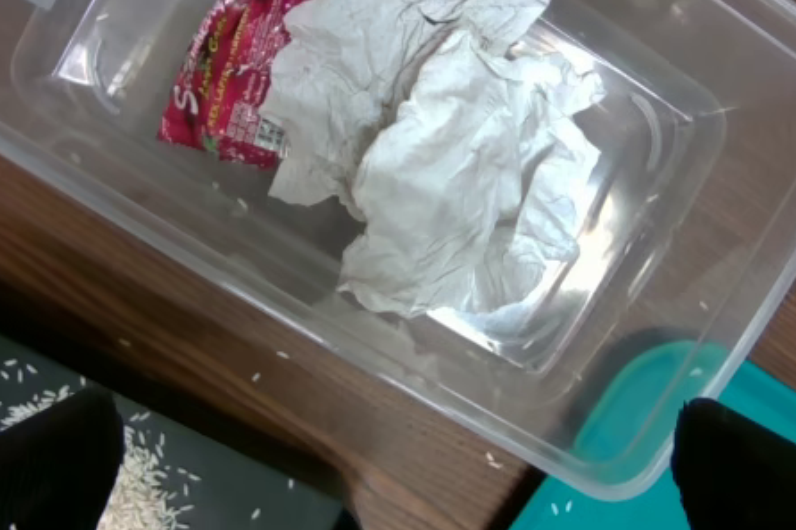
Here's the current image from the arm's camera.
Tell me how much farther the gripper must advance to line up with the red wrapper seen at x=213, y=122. 188 millimetres
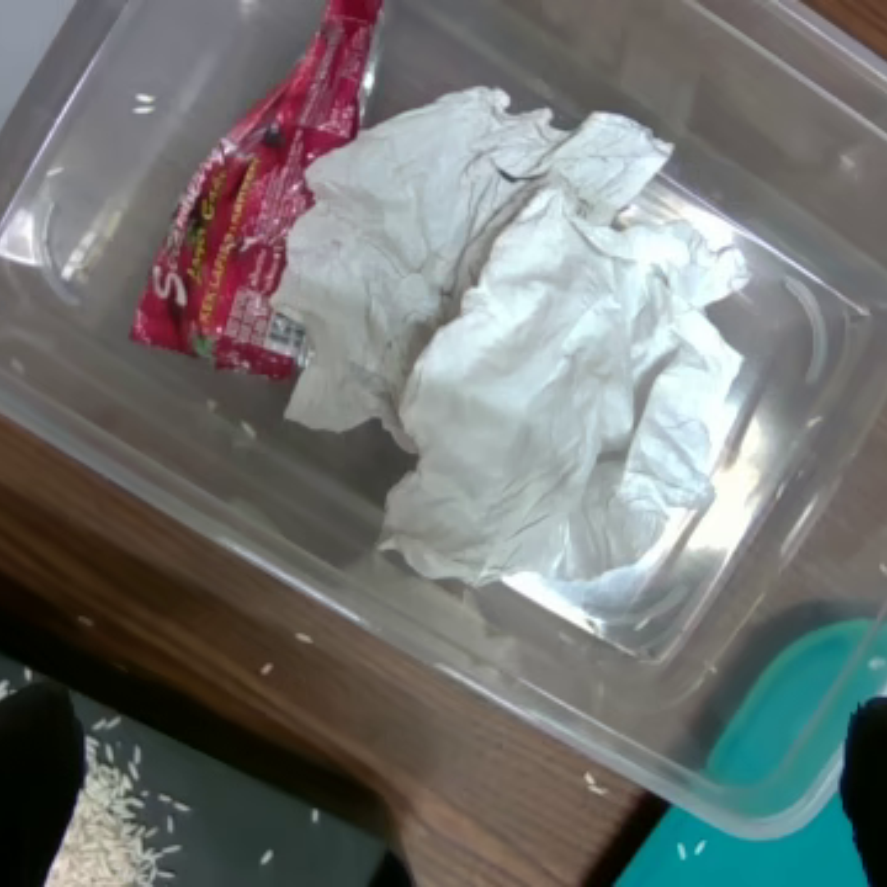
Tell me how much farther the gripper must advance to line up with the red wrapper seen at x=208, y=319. 183 millimetres
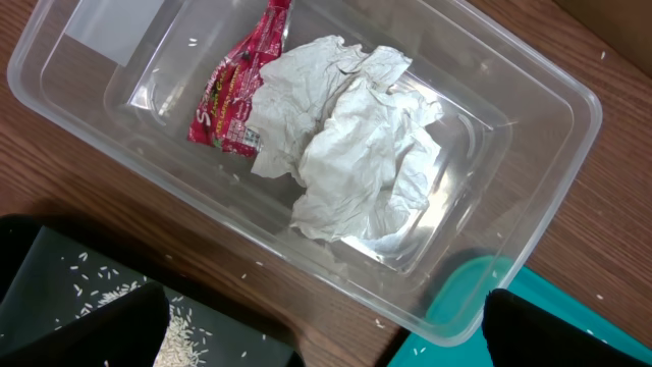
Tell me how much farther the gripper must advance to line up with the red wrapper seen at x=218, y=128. 183 millimetres
